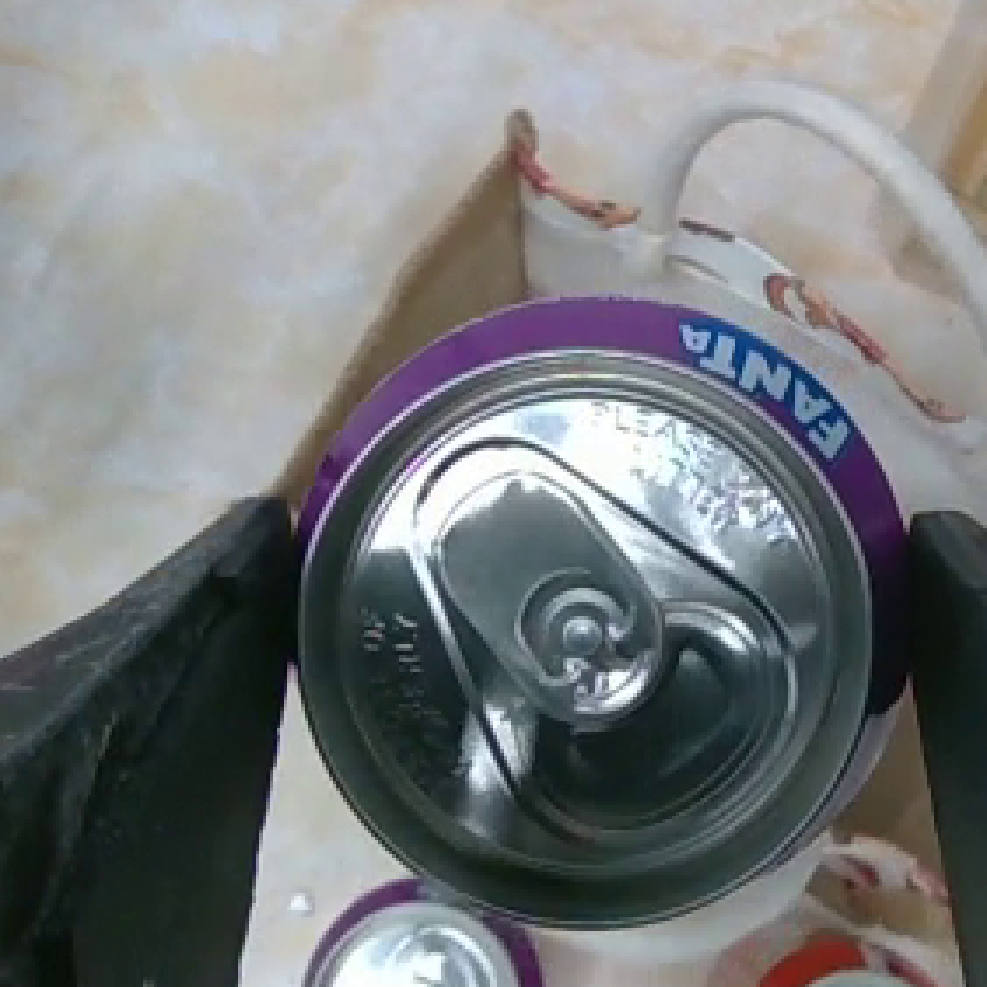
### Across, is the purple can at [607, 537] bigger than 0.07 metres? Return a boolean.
false

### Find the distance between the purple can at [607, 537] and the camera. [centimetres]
12.7 centimetres

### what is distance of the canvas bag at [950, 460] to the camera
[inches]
16.0 inches

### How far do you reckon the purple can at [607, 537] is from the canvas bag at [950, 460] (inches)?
11.6 inches

